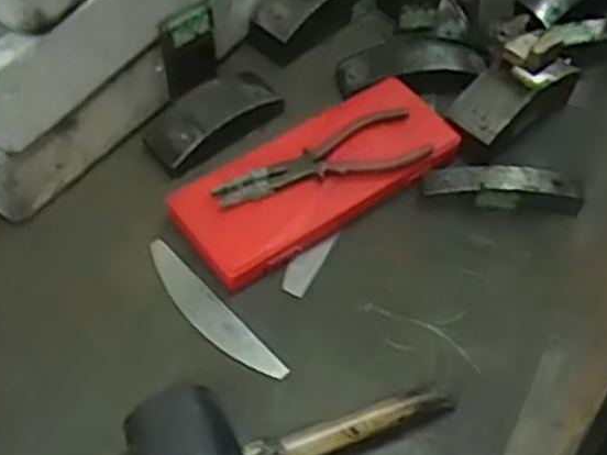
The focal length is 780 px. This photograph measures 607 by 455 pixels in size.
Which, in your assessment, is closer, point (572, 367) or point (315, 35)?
point (572, 367)

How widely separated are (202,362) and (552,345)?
0.912 ft

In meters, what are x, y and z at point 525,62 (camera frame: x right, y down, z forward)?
(0.188, -0.141, 0.667)

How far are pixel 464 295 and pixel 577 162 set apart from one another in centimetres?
36.4

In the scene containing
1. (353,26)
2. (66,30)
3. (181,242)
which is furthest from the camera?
(353,26)

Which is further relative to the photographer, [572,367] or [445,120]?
[445,120]

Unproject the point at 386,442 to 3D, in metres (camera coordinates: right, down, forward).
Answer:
(0.059, 0.154, 0.558)

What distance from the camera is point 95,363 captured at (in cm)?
59.6

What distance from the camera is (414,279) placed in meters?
0.64

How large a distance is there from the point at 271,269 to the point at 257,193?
0.06 m

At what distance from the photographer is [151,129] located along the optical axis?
0.69 meters

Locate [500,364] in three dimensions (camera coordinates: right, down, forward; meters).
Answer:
(0.155, 0.108, 0.616)

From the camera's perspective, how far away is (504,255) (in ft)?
2.17

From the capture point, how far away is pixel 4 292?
2.044 ft

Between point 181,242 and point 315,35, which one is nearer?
point 181,242

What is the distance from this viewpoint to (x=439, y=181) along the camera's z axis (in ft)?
2.21

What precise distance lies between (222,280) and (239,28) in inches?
10.73

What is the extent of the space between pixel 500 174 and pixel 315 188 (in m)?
0.16

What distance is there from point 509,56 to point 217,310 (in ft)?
1.07

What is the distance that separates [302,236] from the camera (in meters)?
0.63

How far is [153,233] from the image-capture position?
64.7 centimetres

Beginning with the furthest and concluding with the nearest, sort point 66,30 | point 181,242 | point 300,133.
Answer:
point 300,133 → point 181,242 → point 66,30

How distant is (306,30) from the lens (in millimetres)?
762
